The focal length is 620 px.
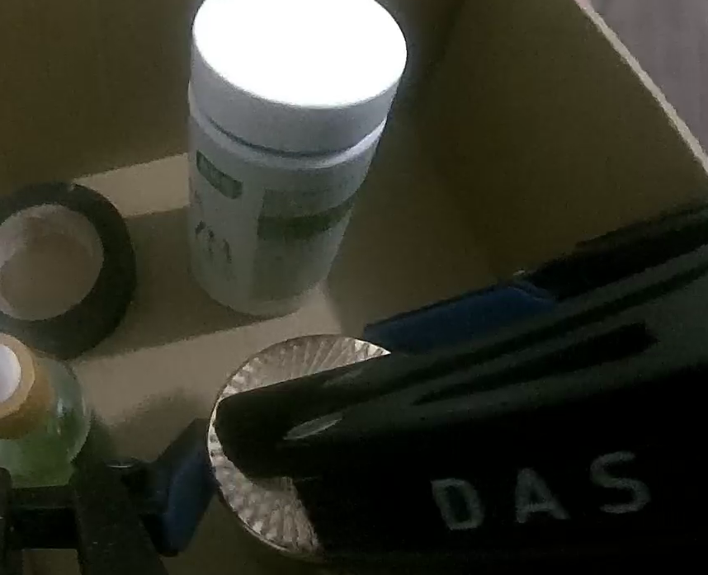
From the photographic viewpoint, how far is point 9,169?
0.195m

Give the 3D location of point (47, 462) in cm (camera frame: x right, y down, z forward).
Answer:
(-7.0, 4.0, 12.7)

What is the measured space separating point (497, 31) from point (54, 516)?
0.198 meters

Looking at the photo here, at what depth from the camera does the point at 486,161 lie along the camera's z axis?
23.2cm

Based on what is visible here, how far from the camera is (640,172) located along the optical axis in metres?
0.164

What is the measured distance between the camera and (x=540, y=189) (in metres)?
0.207

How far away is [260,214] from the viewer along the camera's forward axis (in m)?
0.158

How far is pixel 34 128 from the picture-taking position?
0.186 metres

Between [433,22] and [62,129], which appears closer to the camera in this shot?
[62,129]

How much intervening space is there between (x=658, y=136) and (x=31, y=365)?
165 mm

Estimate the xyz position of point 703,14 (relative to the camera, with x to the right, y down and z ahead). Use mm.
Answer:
(344, -266, 497)

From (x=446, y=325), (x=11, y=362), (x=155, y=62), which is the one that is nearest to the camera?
(x=11, y=362)

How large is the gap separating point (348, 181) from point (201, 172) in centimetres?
3.8

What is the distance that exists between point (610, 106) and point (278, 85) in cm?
10.1

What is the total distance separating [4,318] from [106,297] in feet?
0.113

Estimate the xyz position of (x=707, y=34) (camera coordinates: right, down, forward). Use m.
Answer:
(0.348, -0.247, 0.502)

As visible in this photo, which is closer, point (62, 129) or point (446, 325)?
point (446, 325)

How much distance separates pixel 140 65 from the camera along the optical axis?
185 mm

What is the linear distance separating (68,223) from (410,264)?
0.124m

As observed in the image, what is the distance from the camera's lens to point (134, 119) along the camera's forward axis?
0.204 metres

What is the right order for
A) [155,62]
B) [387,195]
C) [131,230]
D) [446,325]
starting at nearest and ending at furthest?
1. [446,325]
2. [155,62]
3. [131,230]
4. [387,195]

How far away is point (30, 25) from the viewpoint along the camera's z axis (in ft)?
0.501

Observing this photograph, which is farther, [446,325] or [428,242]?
[428,242]
